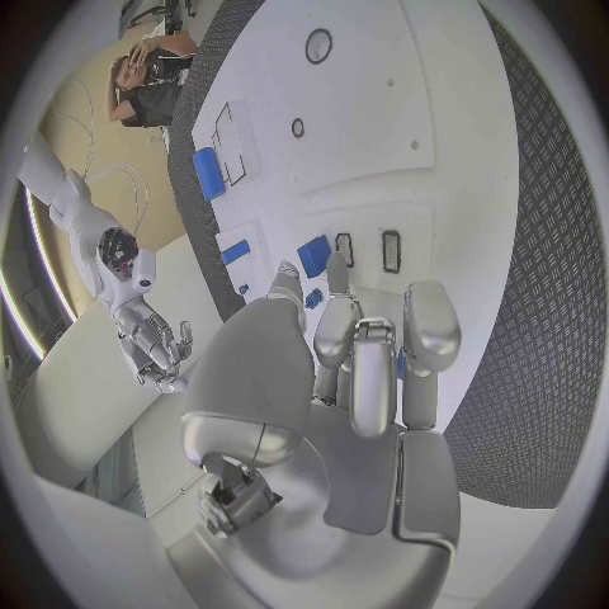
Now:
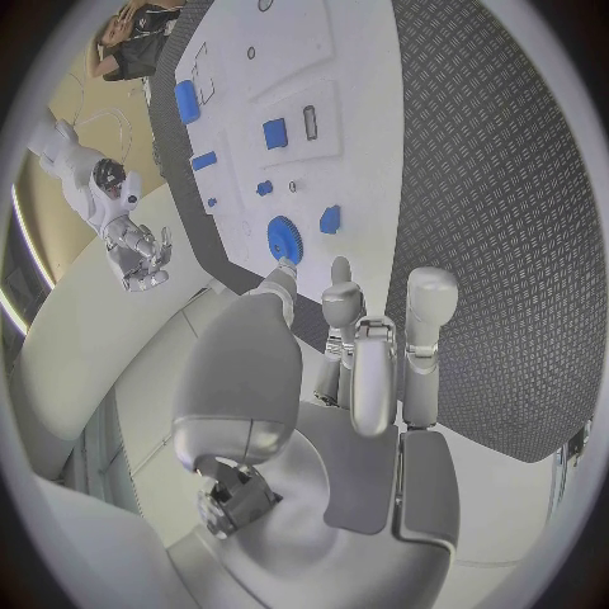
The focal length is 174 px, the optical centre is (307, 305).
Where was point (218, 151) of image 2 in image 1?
[251, 241]
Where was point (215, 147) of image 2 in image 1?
[246, 236]
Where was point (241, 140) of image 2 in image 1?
[283, 238]
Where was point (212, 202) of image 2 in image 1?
[243, 289]
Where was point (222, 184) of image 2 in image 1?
[256, 275]
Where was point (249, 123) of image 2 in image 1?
[295, 222]
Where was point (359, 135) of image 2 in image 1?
[453, 278]
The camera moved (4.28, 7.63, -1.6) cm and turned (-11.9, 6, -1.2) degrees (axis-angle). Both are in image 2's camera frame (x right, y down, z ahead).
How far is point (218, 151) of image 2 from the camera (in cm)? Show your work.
Match in image 1: (251, 241)
Lens distortion: too large to triangulate
Estimated depth: about 19.9 cm
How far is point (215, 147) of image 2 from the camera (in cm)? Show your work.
Match in image 1: (246, 236)
Lens distortion: too large to triangulate
Estimated depth: about 19.8 cm
